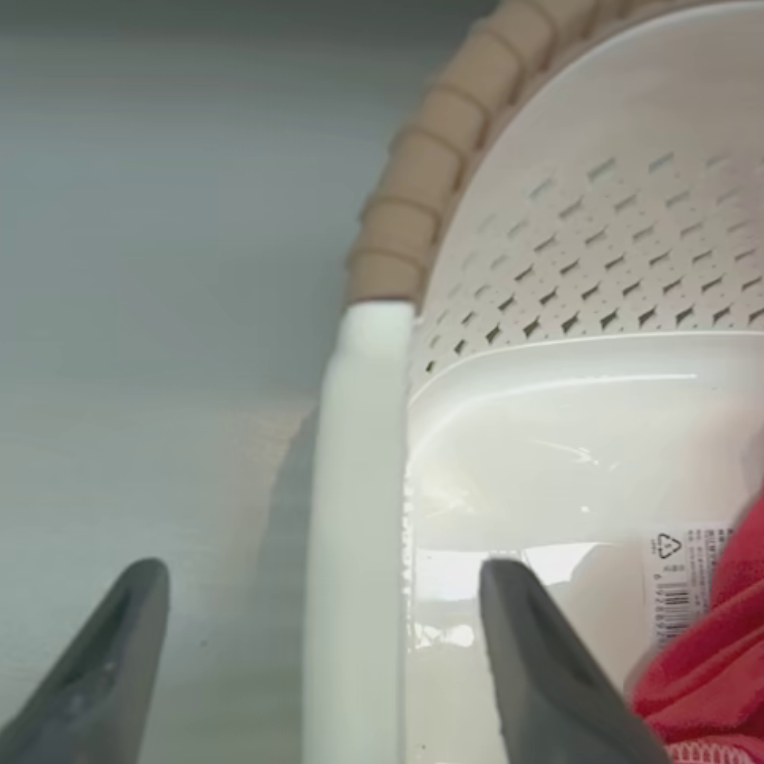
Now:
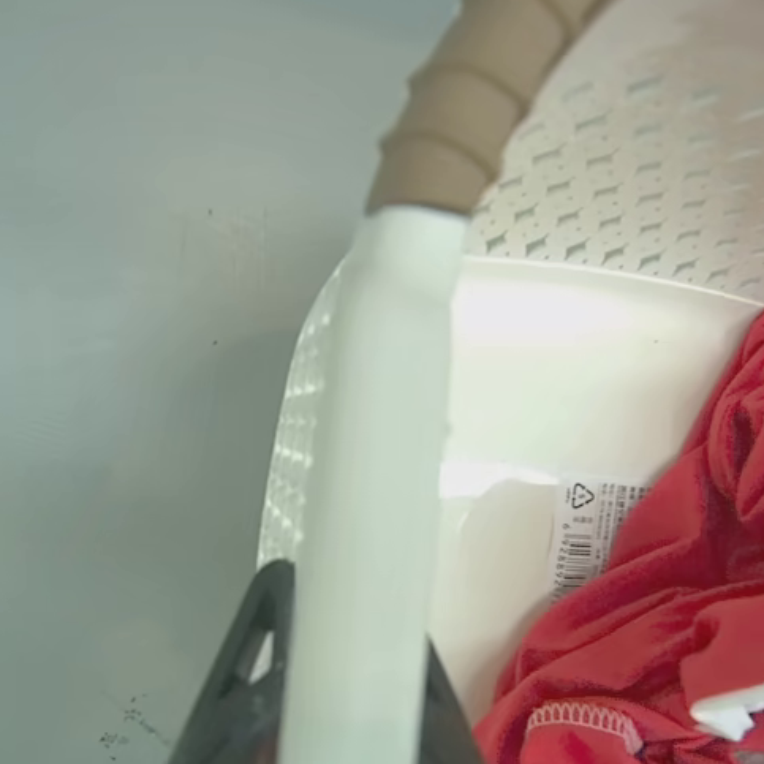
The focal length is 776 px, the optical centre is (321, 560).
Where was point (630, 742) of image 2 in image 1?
moved
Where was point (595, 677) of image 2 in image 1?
moved
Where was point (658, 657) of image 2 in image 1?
moved
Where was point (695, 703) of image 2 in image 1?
moved
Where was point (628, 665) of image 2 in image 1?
moved
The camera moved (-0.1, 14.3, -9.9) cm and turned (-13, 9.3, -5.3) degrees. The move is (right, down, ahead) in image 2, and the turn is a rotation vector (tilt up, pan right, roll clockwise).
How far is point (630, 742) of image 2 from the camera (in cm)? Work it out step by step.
Same point in image 1: it moved, so can't triangulate
Estimated depth ≈ 18.2 cm
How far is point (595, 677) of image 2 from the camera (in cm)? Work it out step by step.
Same point in image 1: it moved, so can't triangulate
Estimated depth ≈ 19.3 cm
